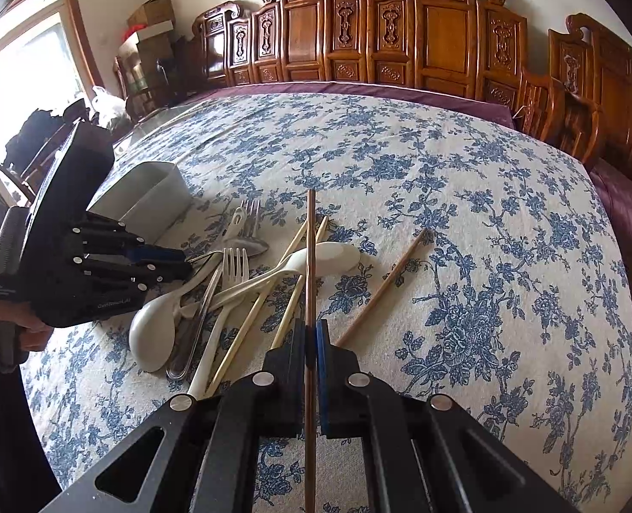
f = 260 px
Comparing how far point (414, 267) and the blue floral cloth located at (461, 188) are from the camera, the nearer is point (414, 267).
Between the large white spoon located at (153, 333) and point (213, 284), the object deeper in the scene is point (213, 284).
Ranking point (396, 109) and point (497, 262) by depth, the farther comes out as point (396, 109).
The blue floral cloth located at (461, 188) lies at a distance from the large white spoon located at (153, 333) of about 13 inches.
